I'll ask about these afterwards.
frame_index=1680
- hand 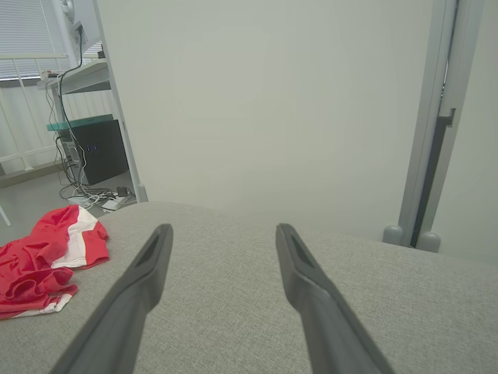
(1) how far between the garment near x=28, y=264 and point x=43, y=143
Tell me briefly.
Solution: ~129.2 inches
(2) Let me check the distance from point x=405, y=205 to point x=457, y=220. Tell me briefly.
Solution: Straight line: 3.9 inches.
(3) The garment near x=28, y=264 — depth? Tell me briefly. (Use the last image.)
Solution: I'd estimate 11.2 inches.
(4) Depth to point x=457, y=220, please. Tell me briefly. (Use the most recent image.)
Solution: 22.8 inches or so.
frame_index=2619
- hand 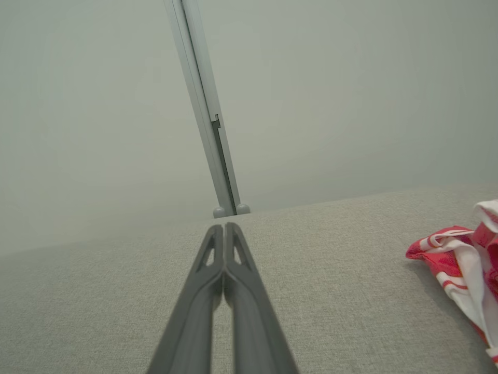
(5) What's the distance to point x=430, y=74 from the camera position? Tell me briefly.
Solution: 25.0 inches, roughly.
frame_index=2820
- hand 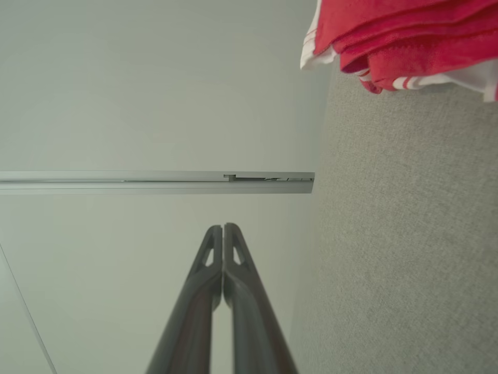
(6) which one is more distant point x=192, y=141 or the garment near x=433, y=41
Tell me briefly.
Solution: That would be point x=192, y=141.
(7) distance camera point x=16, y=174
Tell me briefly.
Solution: The depth is 25.9 inches.
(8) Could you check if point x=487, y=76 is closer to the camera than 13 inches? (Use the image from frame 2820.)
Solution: Yes
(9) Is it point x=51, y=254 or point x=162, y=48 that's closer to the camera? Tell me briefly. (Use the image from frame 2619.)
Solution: The nearer one is point x=51, y=254.
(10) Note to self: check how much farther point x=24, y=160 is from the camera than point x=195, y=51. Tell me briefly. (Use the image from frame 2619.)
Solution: About 3.9 inches further away.
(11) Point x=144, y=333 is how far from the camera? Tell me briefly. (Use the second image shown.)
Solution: That's 8.5 inches.
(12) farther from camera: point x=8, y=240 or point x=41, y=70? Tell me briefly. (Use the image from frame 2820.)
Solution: point x=8, y=240
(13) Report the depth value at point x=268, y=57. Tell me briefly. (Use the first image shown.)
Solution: 26.2 inches, roughly.
